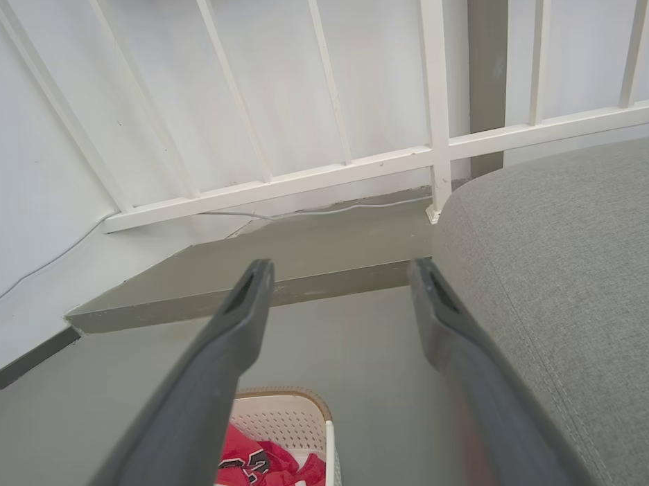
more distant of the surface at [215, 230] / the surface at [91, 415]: the surface at [215, 230]
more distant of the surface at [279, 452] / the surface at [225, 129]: the surface at [225, 129]
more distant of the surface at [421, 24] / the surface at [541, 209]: the surface at [421, 24]
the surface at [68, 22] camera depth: 71.9 cm
